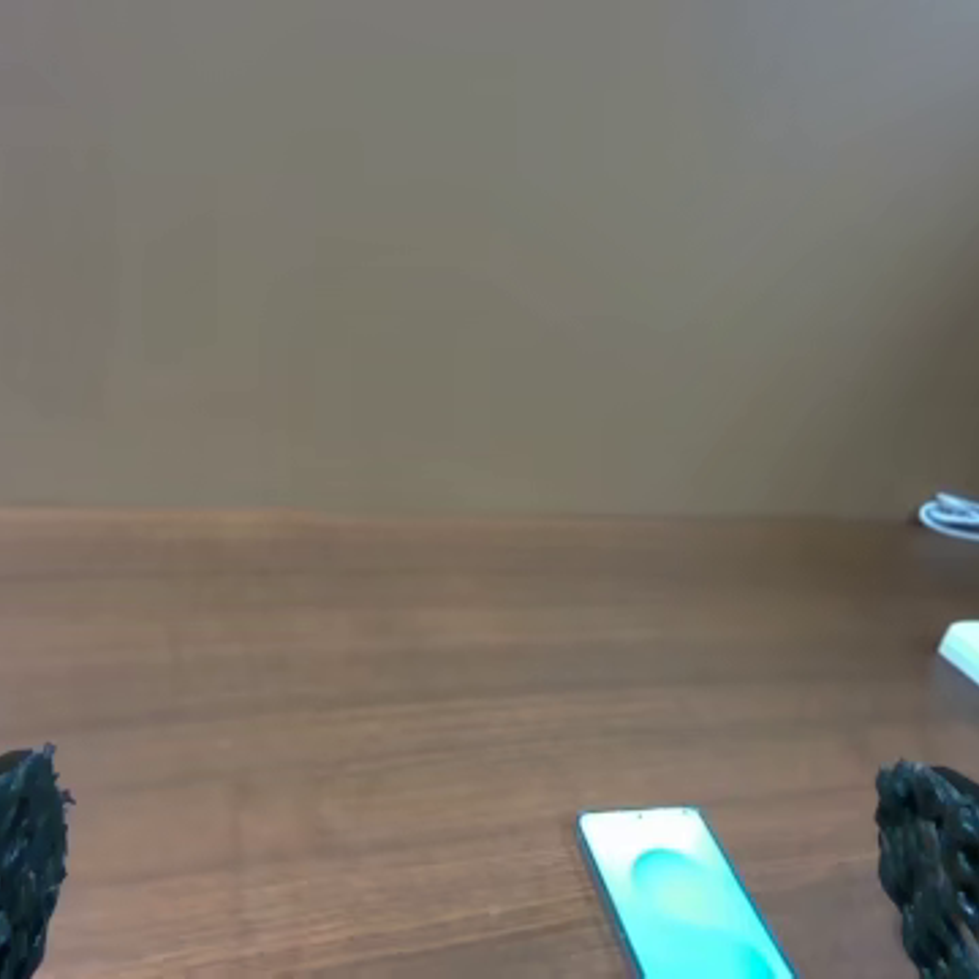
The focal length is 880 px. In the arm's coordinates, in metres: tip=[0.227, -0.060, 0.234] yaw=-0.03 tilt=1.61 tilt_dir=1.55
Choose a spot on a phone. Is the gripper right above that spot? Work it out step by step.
Phone: at (697, 936)
Spot straight below the gripper: below the picture
Error right in the picture ≈ 0.140 m
Error up in the picture ≈ 0.200 m
Picture right, in the arm's axes = (cos(yaw), sin(yaw)) = (cos(-0.03), sin(-0.03)) = (1.000, -0.030)
Picture up, in the arm's axes = (-sin(yaw), cos(yaw)) = (0.030, 1.000)
Move = error right * picture right + error up * picture up = 0.140 * (1.000, -0.030) + 0.200 * (0.030, 1.000) = (0.146, 0.196) m
Target = tip + move = (0.227, -0.060) + (0.146, 0.196) = (0.373, 0.136) m
Length of the move = sqrt(0.146^2 + 0.196^2) = 0.244 m
Lined up (within 0.02 m)? 0.244 >= 0.02, so no
